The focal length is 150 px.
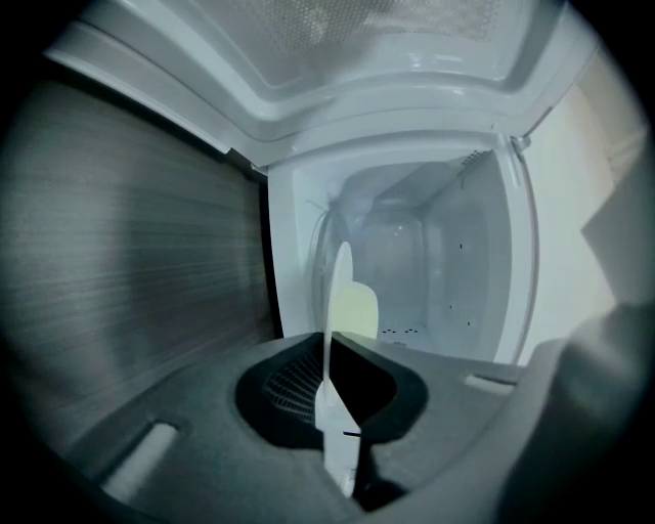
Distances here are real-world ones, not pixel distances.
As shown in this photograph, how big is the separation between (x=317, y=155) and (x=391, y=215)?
0.273 m

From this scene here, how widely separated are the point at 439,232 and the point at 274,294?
30.5 cm

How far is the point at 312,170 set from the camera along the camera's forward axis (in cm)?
13.6

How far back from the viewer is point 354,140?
10.0 cm

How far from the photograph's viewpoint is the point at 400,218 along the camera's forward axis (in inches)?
13.26

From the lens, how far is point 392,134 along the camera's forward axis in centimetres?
9.0

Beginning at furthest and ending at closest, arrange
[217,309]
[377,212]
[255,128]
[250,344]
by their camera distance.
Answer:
1. [377,212]
2. [250,344]
3. [217,309]
4. [255,128]

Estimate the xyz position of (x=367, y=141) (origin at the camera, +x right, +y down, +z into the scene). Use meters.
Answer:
(0.031, -0.092, 0.100)

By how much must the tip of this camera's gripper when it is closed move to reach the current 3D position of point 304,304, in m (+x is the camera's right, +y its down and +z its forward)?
(-0.030, -0.012, 0.031)

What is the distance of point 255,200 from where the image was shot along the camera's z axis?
14.6cm

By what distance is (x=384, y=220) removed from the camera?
1.141 ft

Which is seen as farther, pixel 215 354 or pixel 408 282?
pixel 408 282

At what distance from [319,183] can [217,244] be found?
127 mm

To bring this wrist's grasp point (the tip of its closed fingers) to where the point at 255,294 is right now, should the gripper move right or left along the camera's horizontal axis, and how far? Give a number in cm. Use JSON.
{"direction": "left", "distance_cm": 7.8}

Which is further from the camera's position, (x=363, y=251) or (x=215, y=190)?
(x=363, y=251)

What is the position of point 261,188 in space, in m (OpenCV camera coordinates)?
(-0.073, -0.080, 0.154)

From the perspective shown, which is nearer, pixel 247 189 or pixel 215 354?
pixel 215 354

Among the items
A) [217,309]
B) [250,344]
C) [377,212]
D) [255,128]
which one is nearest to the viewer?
[255,128]

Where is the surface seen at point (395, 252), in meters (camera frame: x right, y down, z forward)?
(0.162, -0.020, 0.353)

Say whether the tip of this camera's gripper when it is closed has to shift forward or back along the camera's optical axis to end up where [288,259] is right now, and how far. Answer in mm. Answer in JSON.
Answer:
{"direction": "forward", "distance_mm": 29}

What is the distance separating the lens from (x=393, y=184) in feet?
0.751

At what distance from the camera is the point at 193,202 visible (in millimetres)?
85

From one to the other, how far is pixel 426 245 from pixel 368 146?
290 mm

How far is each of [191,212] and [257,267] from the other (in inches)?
3.08

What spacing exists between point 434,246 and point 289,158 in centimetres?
31.1

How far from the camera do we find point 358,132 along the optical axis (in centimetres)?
9.1

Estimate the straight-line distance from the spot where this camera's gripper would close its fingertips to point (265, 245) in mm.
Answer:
114
